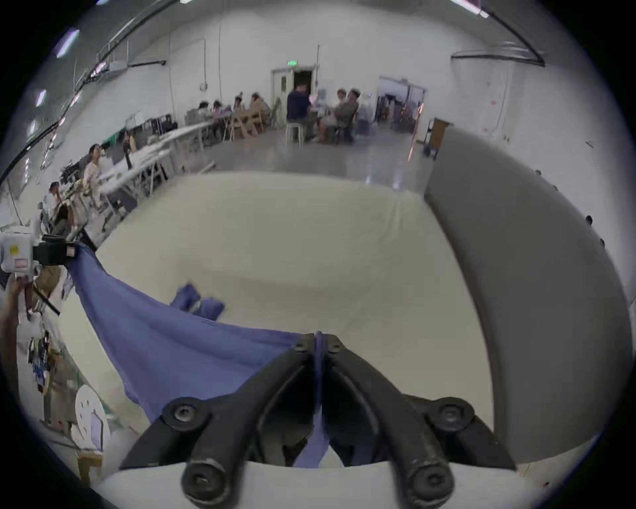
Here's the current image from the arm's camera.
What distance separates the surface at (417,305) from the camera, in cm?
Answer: 55.2 centimetres.
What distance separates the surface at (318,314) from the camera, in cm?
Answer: 52.3 centimetres.
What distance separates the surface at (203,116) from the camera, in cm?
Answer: 307.1 centimetres.
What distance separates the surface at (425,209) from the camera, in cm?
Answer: 97.0 centimetres.
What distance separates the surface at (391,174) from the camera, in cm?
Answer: 267.1 centimetres.
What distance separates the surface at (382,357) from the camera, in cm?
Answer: 44.0 centimetres.
